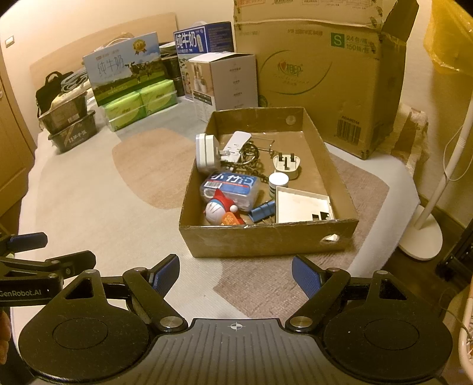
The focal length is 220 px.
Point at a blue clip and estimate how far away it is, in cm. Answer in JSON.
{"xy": [263, 209], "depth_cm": 31.5}
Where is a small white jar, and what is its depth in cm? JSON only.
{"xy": [278, 182], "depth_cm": 32.8}
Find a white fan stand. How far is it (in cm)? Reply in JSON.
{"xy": [423, 234], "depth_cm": 72.3}
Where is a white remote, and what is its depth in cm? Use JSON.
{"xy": [236, 142], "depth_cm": 44.5}
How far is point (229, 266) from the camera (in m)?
0.28
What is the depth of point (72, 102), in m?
0.53
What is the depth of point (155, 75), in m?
0.67
